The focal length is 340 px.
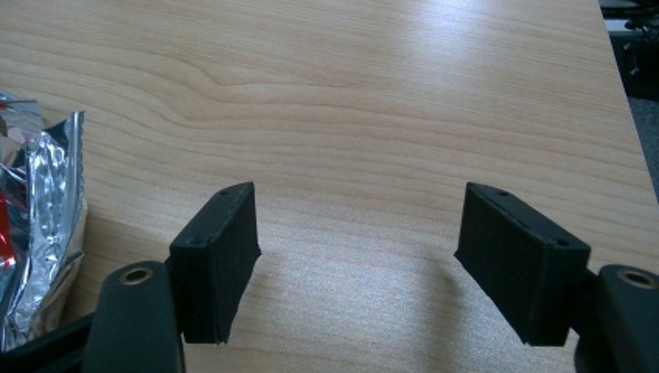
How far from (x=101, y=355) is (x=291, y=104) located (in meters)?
0.125

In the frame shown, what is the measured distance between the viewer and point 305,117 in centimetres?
15.1

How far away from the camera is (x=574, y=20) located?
193mm

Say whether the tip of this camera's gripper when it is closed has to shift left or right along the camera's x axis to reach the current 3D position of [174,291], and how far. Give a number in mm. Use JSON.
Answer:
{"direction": "left", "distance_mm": 39}

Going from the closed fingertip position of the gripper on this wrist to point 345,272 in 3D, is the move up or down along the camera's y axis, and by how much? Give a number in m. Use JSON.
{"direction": "down", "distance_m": 0.022}

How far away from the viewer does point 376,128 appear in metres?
0.148

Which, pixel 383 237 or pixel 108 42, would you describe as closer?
pixel 383 237

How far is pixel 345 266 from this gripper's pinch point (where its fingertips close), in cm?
2.1

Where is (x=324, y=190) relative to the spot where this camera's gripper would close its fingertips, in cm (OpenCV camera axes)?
(-1.1, -0.5, 1.8)

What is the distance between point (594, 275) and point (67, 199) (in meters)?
0.120

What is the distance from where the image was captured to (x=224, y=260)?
0.233 ft

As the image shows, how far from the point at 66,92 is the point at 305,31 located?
122 millimetres

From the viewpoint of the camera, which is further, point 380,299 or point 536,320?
point 380,299

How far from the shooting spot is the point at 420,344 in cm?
10.1

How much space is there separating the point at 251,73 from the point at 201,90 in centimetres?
2.5

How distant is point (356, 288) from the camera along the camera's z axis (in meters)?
0.110

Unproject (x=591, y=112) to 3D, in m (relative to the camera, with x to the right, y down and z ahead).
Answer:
(0.121, -0.034, 0.154)

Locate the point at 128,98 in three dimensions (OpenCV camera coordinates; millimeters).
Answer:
(-94, -41, 158)

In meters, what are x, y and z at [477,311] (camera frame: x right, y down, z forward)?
(0.047, 0.040, 0.106)

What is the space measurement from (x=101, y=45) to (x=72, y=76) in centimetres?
2.6

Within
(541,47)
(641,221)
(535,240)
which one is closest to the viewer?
(535,240)

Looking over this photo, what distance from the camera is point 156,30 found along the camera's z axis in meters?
0.187

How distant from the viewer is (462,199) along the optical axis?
0.421ft

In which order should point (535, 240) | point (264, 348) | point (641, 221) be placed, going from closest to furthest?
1. point (535, 240)
2. point (264, 348)
3. point (641, 221)

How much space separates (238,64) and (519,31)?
15.6cm

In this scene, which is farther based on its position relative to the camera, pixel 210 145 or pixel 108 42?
pixel 108 42

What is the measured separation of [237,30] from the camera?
18.8 centimetres
